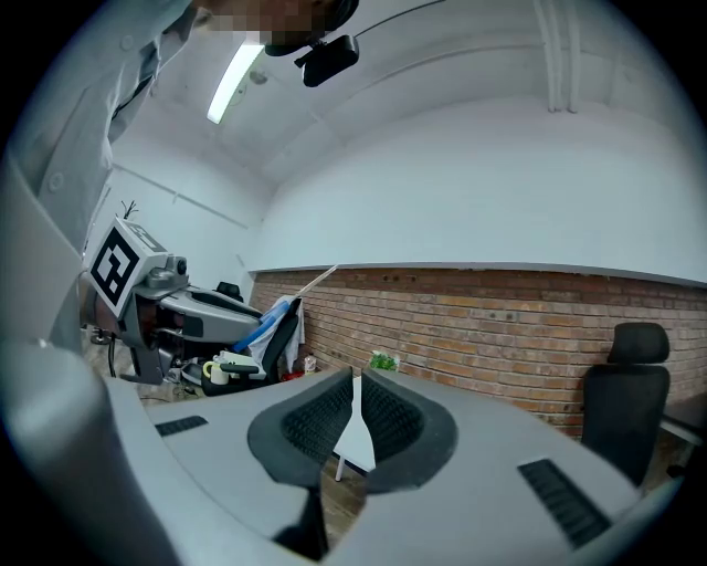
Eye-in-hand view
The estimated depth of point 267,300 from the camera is 2.1 m.
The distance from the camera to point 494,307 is 0.7 m.
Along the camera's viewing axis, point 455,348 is 0.8 m out.
